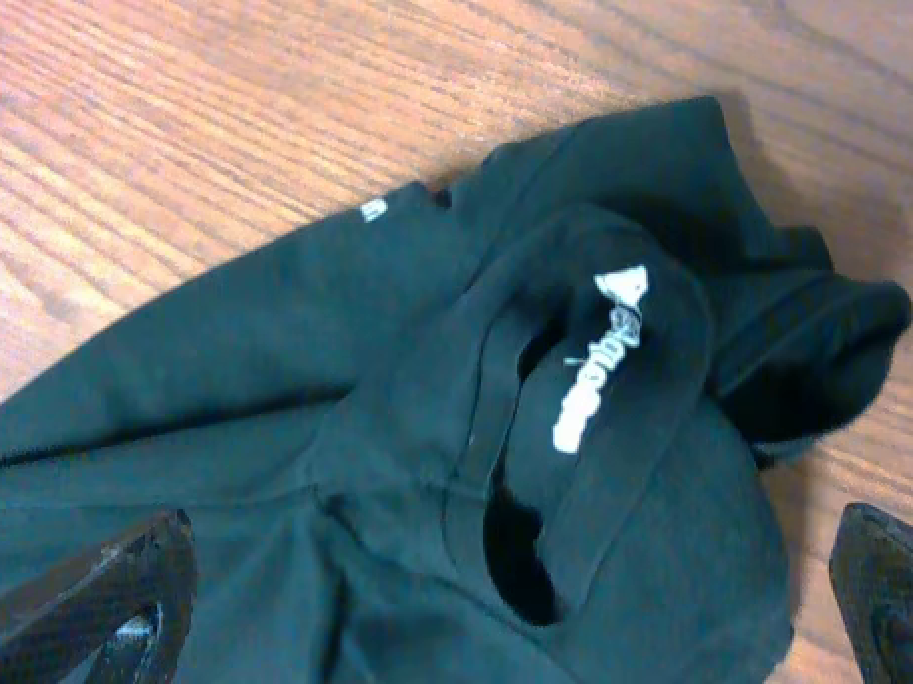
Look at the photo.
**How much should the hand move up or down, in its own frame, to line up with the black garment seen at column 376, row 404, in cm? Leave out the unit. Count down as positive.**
4.5

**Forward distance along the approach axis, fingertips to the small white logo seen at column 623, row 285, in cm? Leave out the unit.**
10.4

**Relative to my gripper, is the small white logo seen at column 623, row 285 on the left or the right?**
right

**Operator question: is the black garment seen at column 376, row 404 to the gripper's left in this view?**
Yes

